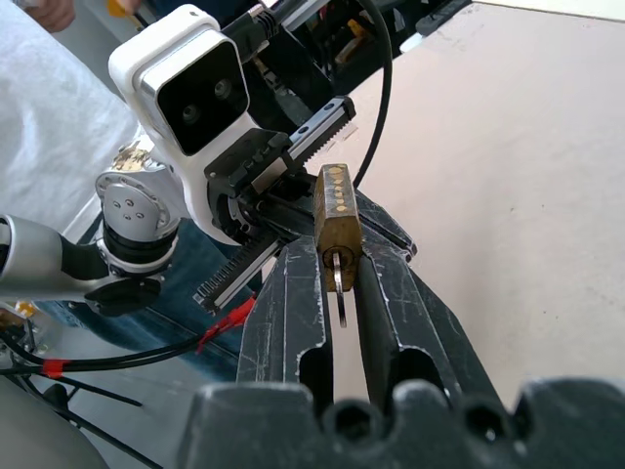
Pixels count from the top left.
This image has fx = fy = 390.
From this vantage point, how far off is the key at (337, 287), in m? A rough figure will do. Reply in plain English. Roughly 0.09 m.
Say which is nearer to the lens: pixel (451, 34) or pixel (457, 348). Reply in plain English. Pixel (457, 348) is closest.
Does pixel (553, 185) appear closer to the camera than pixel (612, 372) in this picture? no
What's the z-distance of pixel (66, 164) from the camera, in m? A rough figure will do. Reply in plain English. Approximately 0.57 m.
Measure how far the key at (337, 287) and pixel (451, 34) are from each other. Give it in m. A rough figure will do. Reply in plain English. Best guess: 0.53 m.
